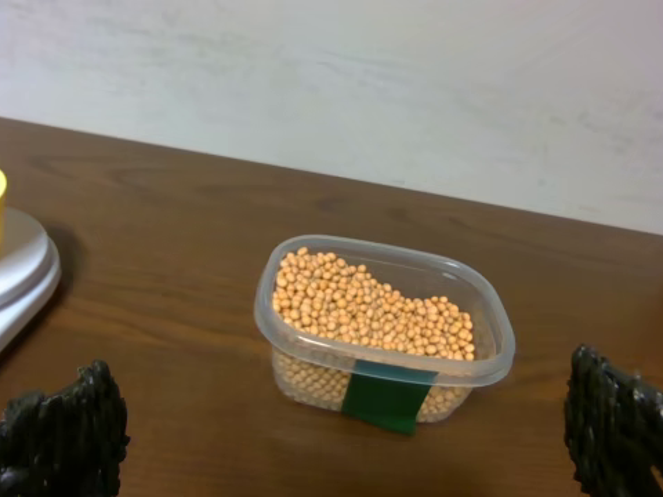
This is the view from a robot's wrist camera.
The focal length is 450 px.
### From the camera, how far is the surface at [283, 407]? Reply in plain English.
The photo places the surface at [283, 407] at a depth of 28.6 centimeters.

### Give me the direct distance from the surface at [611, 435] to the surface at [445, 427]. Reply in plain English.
A string stretched from the surface at [611, 435] to the surface at [445, 427] would measure 23.0 centimeters.

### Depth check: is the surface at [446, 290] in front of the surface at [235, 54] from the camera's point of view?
Yes.

